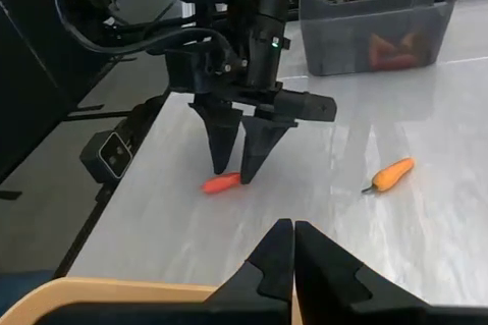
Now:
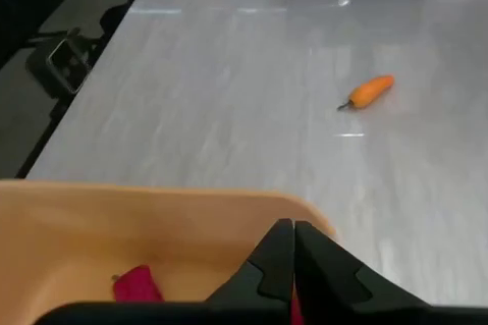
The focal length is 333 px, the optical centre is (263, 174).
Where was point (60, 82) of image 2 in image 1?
[107, 170]
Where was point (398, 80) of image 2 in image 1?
[418, 162]
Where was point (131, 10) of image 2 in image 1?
[168, 100]
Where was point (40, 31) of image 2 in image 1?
[79, 106]
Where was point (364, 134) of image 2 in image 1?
[389, 217]
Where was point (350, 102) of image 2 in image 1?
[374, 186]
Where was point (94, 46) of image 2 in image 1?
[136, 135]
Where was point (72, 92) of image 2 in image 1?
[117, 177]
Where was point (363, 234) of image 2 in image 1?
hidden
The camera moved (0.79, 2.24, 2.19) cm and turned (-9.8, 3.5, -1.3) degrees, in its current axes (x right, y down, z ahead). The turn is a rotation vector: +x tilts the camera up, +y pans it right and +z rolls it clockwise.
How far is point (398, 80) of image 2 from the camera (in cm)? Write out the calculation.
Same point in image 1: (418, 162)
Lens distortion: small
Without the rotation = (418, 162) rotated by (9.8, -3.5, 1.3) degrees = (398, 108)
Shift in y = 108 − 80 = 28 px
Pixels from centre = 108 − 174 = -66 px
Depth = (focal length × move down − pixels from centre × move ahead) / shift = (333 × 2.24 − (-66) × 2.19) / 28 = (745.92 − (-144.54)) / 28 = 890.46 / 28 = 31.8 cm
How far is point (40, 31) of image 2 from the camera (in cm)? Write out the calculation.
Same point in image 1: (79, 106)
Lens distortion: small
Without the rotation = (79, 106) rotated by (9.8, -3.5, 1.3) degrees = (43, 35)
Shift in y = 35 − 31 = 4 px, too small to triangulate
Depth ≈ 218.8 cm
